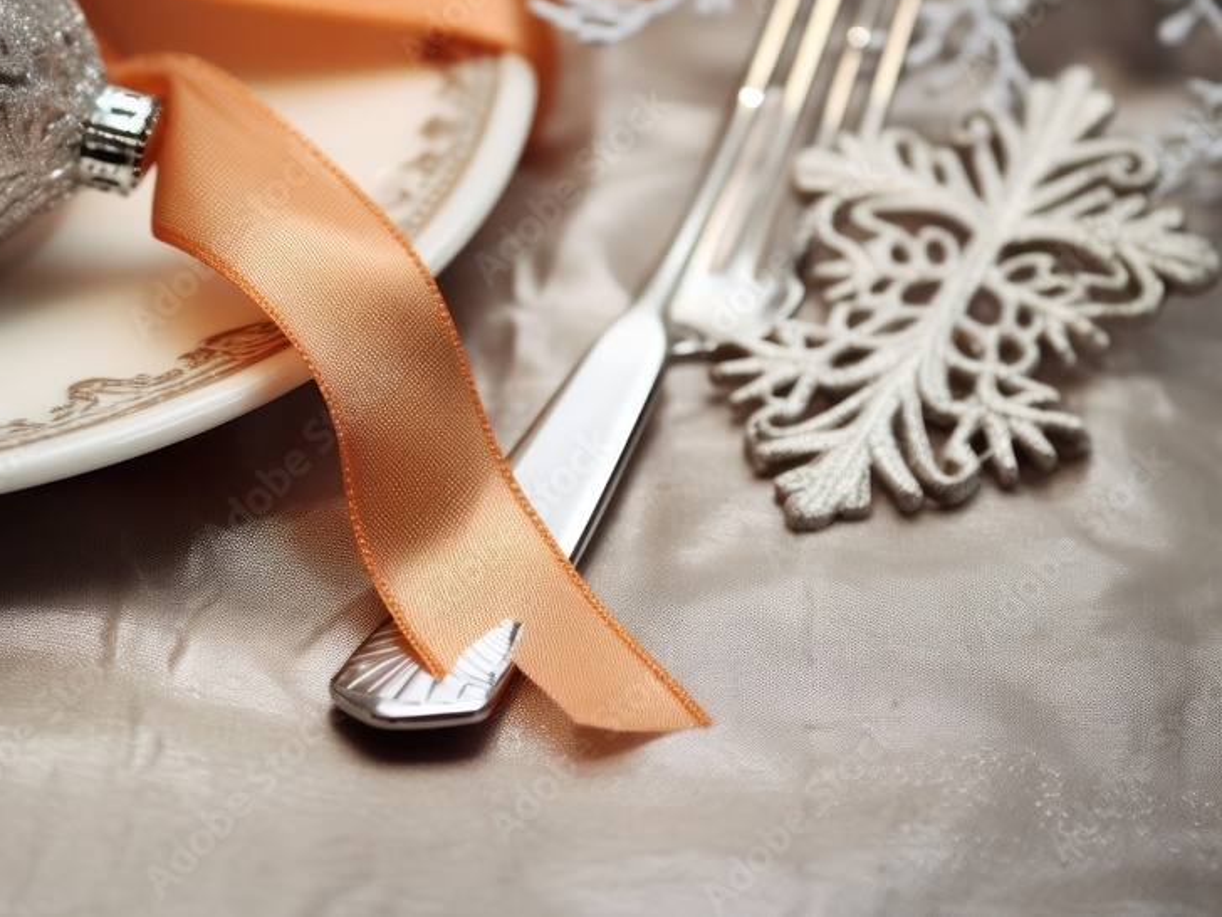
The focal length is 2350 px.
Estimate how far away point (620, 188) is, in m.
0.409
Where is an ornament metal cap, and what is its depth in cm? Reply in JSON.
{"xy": [118, 138], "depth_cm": 35.1}
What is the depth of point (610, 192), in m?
0.408
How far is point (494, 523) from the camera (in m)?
0.336
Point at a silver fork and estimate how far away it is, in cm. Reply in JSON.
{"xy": [687, 284], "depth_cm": 37.9}
